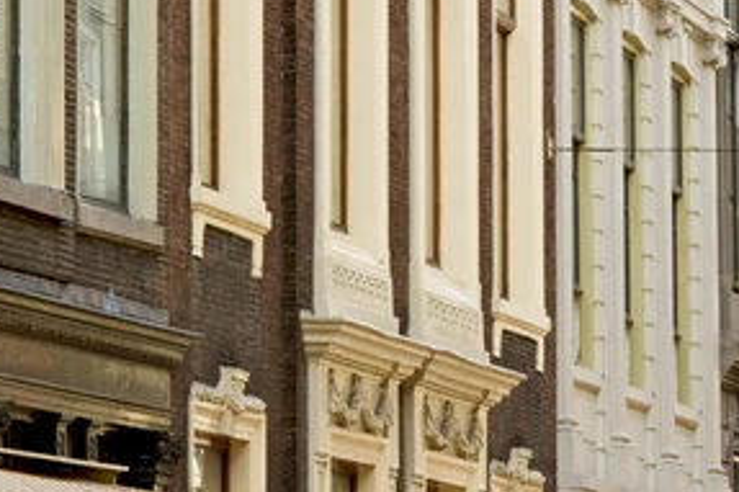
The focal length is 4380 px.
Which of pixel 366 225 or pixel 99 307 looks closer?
pixel 99 307

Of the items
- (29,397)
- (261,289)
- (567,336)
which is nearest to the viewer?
(29,397)

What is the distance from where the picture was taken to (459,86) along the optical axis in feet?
98.5

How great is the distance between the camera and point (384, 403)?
92.0ft

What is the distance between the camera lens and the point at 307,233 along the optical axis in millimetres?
26865

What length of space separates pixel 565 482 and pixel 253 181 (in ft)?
23.9

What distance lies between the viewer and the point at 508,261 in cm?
3170

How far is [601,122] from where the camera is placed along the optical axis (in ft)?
112

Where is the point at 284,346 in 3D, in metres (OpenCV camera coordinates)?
(-0.51, 0.61, 26.62)

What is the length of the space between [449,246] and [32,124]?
7.82 metres

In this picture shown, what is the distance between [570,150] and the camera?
33.5m

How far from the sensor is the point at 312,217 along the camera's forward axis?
27.0 meters

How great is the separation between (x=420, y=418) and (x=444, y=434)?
55 cm

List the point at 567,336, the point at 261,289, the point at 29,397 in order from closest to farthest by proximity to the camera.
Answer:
the point at 29,397 < the point at 261,289 < the point at 567,336

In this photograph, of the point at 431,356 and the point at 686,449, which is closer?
the point at 431,356

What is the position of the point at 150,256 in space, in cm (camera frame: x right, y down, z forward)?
(-119, 6, 2388)

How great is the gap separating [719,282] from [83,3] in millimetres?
15047

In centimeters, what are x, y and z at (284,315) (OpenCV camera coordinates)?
(-51, 42, 2662)

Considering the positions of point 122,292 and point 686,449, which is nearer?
point 122,292

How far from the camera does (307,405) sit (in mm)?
26733

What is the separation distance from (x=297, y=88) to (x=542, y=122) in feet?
18.2

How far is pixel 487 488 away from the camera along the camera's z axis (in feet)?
99.8

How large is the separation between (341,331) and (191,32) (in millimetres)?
2477
